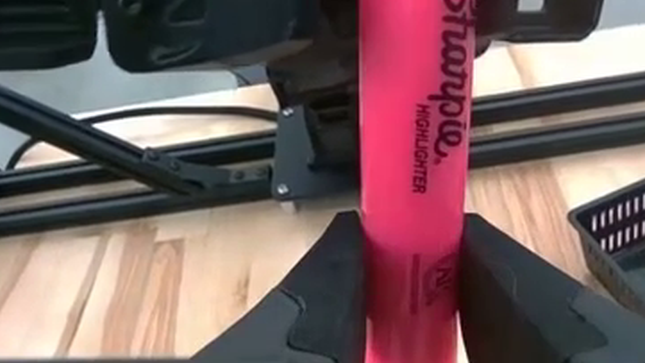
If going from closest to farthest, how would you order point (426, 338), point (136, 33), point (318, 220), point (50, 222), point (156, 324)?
point (426, 338) → point (136, 33) → point (156, 324) → point (318, 220) → point (50, 222)

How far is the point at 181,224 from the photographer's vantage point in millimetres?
520

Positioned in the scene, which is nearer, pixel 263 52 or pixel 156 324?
pixel 263 52

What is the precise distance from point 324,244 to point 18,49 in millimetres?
101

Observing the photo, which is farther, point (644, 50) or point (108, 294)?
point (644, 50)

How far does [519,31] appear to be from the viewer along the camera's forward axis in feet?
0.566

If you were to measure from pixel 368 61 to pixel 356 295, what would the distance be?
0.033 m

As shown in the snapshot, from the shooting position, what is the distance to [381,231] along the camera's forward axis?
94 millimetres

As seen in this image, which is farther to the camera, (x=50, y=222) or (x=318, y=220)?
(x=50, y=222)

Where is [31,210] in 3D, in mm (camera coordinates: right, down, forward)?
(-265, 25, 548)

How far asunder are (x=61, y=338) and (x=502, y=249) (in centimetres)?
44.6

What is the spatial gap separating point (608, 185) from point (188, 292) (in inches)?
13.47

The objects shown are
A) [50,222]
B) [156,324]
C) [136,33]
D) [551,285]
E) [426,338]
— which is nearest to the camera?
[551,285]

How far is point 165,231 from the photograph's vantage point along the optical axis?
519 millimetres

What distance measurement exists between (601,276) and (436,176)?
13.67 inches

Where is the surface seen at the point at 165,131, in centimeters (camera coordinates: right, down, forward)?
(-16.2, -5.3, 61.1)

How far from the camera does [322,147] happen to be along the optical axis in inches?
19.22

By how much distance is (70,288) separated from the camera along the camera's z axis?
1.620 feet

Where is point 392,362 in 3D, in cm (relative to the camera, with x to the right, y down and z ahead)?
(1.2, 3.1, 10.1)

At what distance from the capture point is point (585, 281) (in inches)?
15.69

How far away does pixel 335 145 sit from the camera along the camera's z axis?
0.488 metres

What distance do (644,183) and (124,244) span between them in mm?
415

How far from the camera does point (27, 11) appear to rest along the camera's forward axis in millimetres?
149
